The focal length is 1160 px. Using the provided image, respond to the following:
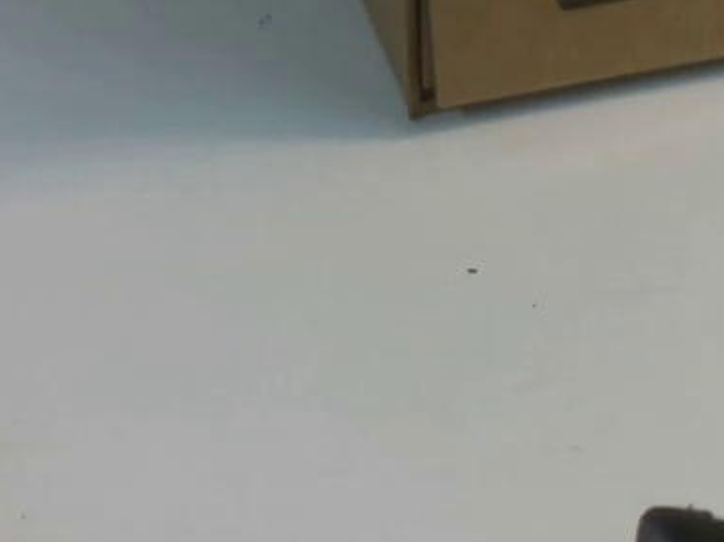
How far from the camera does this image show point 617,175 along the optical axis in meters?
0.34

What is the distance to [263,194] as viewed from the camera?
34.7 cm

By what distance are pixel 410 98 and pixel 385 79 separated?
0.092ft

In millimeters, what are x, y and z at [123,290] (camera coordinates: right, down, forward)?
(-66, 5, 316)

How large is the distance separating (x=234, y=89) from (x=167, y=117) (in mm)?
26

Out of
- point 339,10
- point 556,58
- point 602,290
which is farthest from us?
point 339,10

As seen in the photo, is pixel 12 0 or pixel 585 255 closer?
pixel 585 255

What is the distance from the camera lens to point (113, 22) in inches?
17.41

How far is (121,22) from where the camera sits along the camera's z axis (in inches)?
17.39

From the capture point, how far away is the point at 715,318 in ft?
0.96

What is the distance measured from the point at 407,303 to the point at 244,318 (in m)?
0.04

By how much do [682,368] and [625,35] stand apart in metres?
0.13

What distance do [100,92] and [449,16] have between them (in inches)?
5.02

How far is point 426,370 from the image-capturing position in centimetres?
28.4

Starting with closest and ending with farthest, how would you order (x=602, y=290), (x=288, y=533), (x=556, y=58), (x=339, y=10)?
(x=288, y=533), (x=602, y=290), (x=556, y=58), (x=339, y=10)

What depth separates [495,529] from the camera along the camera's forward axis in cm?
24.6

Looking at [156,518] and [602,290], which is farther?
[602,290]

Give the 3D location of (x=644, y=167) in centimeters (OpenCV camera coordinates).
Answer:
(8.0, -2.9, 34.3)

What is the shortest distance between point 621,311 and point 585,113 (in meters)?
0.09

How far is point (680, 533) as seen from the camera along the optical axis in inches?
4.38

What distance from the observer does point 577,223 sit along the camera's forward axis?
325mm

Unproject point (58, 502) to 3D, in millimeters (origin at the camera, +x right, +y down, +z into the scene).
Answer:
(-69, 53, 259)

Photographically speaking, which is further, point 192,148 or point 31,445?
point 192,148
